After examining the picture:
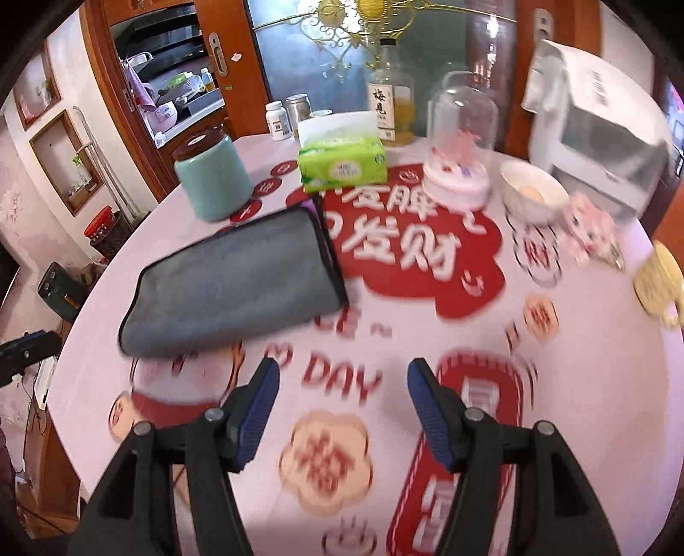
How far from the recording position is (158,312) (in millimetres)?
279

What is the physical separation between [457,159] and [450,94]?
0.313 feet

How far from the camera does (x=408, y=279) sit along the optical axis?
0.282m

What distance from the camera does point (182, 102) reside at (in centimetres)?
102.2

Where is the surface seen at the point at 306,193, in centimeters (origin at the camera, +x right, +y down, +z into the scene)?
(-5.8, -16.1, 39.4)

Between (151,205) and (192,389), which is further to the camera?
(151,205)

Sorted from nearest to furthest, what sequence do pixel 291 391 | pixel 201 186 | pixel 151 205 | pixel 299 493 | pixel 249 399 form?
pixel 249 399
pixel 299 493
pixel 291 391
pixel 201 186
pixel 151 205

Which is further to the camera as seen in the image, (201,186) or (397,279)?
(201,186)

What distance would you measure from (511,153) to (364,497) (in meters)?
0.676

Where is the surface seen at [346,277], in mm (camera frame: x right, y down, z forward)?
(4, -18, 294)

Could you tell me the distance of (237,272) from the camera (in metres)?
0.305

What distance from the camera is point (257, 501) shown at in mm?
169

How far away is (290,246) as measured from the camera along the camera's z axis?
314 millimetres

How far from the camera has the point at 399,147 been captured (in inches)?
18.34

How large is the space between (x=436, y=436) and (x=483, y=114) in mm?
344

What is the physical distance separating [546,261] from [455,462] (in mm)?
332

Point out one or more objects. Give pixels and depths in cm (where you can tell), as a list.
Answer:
- bottle (391, 111): 40.4 cm
- brown lid (199, 143): 30.1 cm
- green tissue pack (342, 164): 35.6 cm
- white appliance (599, 128)
- white bowl (534, 195): 28.4 cm

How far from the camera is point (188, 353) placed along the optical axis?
0.261 meters
